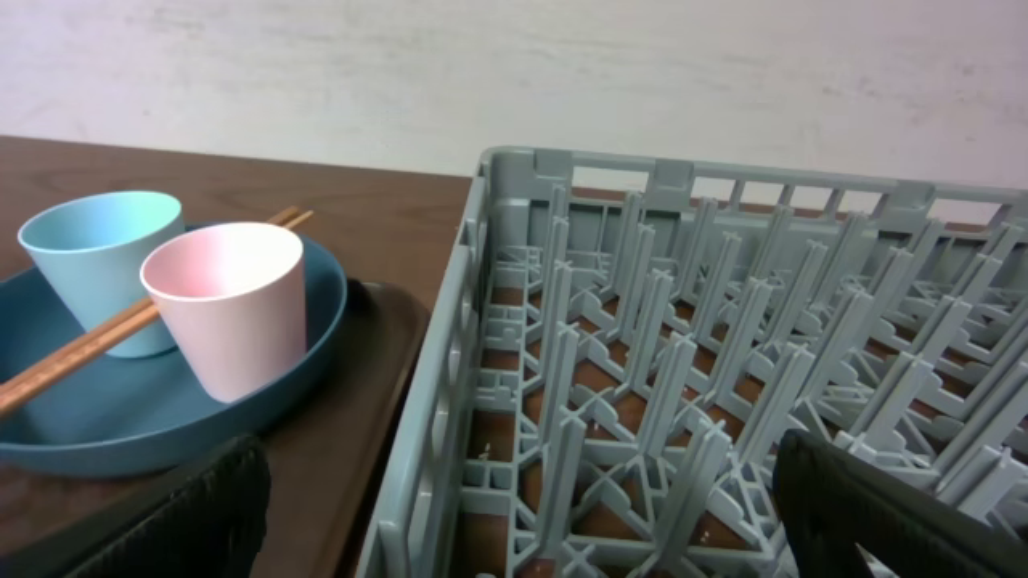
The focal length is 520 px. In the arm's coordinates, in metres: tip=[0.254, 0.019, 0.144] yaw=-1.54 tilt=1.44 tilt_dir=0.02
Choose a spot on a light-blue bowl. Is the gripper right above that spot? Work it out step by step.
Light-blue bowl: at (126, 418)
Going straight down, the gripper lands: below the picture
Error right in the picture: about -0.204 m
Error up in the picture: about 0.138 m
Picture right, in the arm's axes = (cos(yaw), sin(yaw)) = (cos(-1.54), sin(-1.54)) = (0.031, -1.000)
Picture up, in the arm's axes = (-sin(yaw), cos(yaw)) = (1.000, 0.031)
Move = error right * picture right + error up * picture up = -0.204 * (0.031, -1.000) + 0.138 * (1.000, 0.031) = (0.132, 0.208) m
New position = tip + move = (0.254, 0.019) + (0.132, 0.208) = (0.386, 0.227) m
Distance to move = sqrt(0.132^2 + 0.208^2) = 0.246 m
Lined up (within 0.02 m)? 0.246 >= 0.02, so no
